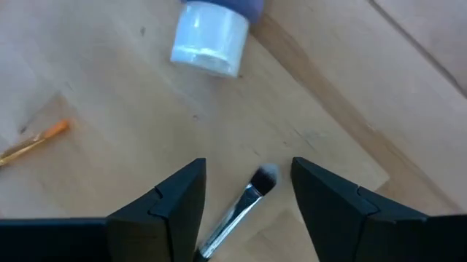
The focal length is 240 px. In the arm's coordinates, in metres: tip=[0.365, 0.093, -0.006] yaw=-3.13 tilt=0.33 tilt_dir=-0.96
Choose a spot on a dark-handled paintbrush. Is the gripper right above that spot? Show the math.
Dark-handled paintbrush: pixel (244, 200)
Where the gripper would land: (255, 166)
Gap right in the picture ≈ -0.005 m
Gap up in the picture ≈ -0.017 m
Picture right, in the arm's axes = (cos(yaw), sin(yaw)) = (cos(-3.13), sin(-3.13)) = (-1.000, -0.012)
Picture up, in the arm's axes = (-sin(yaw), cos(yaw)) = (0.012, -1.000)
Move = gap right * picture right + gap up * picture up = -0.005 * (-1.000, -0.012) + (-0.017) * (0.012, -1.000) = (0.005, 0.017) m
Goal = tip + move = (0.365, 0.093) + (0.005, 0.017) = (0.370, 0.110) m
Length of the move = sqrt(0.005^2 + 0.017^2) = 0.018 m
Lined up (within 0.02 m)? 0.018 < 0.02, so yes
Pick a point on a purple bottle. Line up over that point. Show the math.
Purple bottle: pixel (211, 36)
Where the gripper would land: (255, 166)
Gap right in the picture ≈ -0.012 m
Gap up in the picture ≈ 0.052 m
Picture right, in the arm's axes = (cos(yaw), sin(yaw)) = (cos(-3.13), sin(-3.13)) = (-1.000, -0.012)
Picture up, in the arm's axes = (-sin(yaw), cos(yaw)) = (0.012, -1.000)
Move = gap right * picture right + gap up * picture up = -0.012 * (-1.000, -0.012) + 0.052 * (0.012, -1.000) = (0.013, -0.052) m
Goal = tip + move = (0.365, 0.093) + (0.013, -0.052) = (0.378, 0.041) m
Length of the move = sqrt(0.013^2 + (-0.052)^2) = 0.054 m
Lined up to begin with (within 0.02 m)? 0.054 >= 0.02, so no
